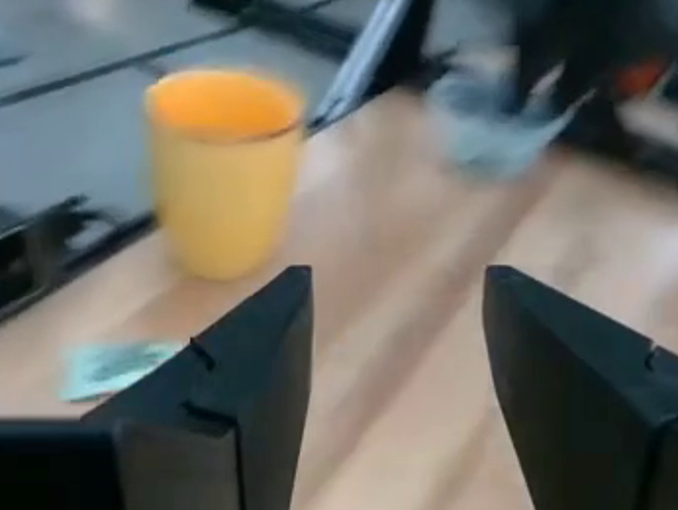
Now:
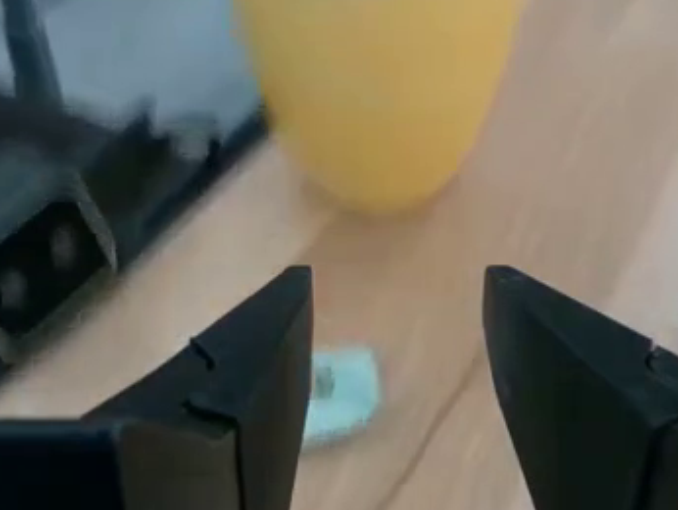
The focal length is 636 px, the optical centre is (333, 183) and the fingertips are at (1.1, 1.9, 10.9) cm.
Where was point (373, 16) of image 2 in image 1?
[216, 164]
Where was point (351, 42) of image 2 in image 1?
[205, 175]
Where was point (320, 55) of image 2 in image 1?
[188, 180]
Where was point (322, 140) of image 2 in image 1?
[183, 226]
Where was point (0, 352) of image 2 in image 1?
out of view
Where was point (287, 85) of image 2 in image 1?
[171, 199]
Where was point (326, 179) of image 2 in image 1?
[182, 256]
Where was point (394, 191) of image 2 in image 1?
[222, 269]
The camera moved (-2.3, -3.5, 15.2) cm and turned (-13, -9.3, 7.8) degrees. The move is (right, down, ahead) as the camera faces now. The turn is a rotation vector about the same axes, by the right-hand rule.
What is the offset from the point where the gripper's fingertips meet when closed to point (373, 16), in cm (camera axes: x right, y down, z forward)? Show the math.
In image 1: (216, 164)
Lens distortion: small
Corrected for the turn = (216, 164) rotated by (13, 9.3, -7.8) degrees = (307, 27)
Parallax in x = 307 - 373 = -66 px
Pixels from centre = 307 - 333 = -26 px
Depth = (focal length * move right - pixels from centre * move ahead) / parallax = (636 * (-2.3) - (-26) * 15.2) / (-66) = (-1462.8 - (-395.2)) / (-66) = -1067.6 / (-66) = 16.2 cm
Right of the camera = (x - centre x) * depth / focal length = (373 - 333) * 16.2 / 636 = 1.0 cm
Down from the camera = (y - centre y) * depth / focal length = (16 - 183) * 16.2 / 636 = -4.3 cm
Offset = (right, down, depth) - fingertips = (1.0, -4.3, 16.2) - (1.1, 1.9, 10.9) = (-0.1, -6.2, 5.3) cm
Is that point where the fingertips would close? no
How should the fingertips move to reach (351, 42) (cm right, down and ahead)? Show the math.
In image 1: (205, 175)
Lens distortion: small
Corrected for the turn = (205, 175) rotated by (13, 9.3, -7.8) degrees = (298, 40)
Parallax in x = 298 - 351 = -53 px
Pixels from centre = 298 - 333 = -35 px
Depth = (focal length * move right - pixels from centre * move ahead) / parallax = (636 * (-2.3) - (-35) * 15.2) / (-53) = (-1462.8 - (-532)) / (-53) = -930.8 / (-53) = 17.6 cm
Right of the camera = (x - centre x) * depth / focal length = (351 - 333) * 17.6 / 636 = 0.5 cm
Down from the camera = (y - centre y) * depth / focal length = (42 - 183) * 17.6 / 636 = -3.9 cm
Offset = (right, down, depth) - fingertips = (0.5, -3.9, 17.6) - (1.1, 1.9, 10.9) = (-0.6, -5.8, 6.7) cm
Is that point where the fingertips would close? no
